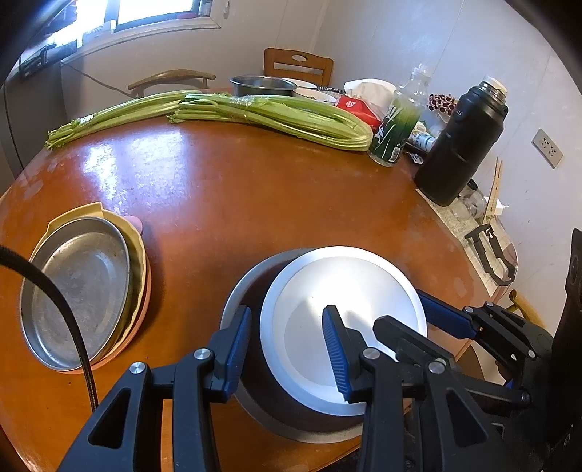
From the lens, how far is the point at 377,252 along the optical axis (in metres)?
0.259

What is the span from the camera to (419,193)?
378mm

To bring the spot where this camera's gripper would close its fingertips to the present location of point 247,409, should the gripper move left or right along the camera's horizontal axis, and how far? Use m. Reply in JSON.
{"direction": "left", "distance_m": 0.024}

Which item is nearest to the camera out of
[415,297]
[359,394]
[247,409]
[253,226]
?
[359,394]

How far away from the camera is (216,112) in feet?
1.187

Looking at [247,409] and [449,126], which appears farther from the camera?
[449,126]

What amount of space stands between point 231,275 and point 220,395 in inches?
5.60

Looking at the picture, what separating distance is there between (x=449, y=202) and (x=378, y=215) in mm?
223

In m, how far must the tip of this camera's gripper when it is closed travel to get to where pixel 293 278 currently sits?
0.020

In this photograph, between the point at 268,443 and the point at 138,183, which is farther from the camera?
the point at 138,183

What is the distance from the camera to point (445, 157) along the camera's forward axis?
31.0 centimetres

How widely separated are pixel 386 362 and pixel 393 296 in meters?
0.077

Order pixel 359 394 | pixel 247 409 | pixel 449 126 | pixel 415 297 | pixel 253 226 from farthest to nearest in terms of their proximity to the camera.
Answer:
pixel 449 126 → pixel 253 226 → pixel 415 297 → pixel 247 409 → pixel 359 394

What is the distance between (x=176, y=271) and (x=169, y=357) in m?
0.081

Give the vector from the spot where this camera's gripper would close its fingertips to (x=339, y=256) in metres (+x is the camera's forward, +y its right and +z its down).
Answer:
(0.013, 0.033, -0.033)

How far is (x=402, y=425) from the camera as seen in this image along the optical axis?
0.139 ft

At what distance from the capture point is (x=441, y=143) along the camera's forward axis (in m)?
0.308

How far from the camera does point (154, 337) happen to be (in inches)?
5.96

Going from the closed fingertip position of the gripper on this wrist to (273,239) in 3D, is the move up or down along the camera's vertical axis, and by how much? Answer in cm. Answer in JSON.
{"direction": "up", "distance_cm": 5.0}

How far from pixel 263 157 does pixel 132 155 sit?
22.2 cm

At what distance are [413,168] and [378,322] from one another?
1.563 feet

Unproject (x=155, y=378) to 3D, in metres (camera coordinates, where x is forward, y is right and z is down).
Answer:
(0.064, -0.050, 0.048)

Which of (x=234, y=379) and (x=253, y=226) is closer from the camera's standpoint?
(x=234, y=379)

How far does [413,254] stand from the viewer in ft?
0.894

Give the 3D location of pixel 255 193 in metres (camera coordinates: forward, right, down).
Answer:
(0.271, -0.042, -0.075)

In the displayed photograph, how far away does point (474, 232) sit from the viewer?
0.330m

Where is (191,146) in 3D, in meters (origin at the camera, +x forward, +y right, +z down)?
(0.310, -0.160, -0.176)
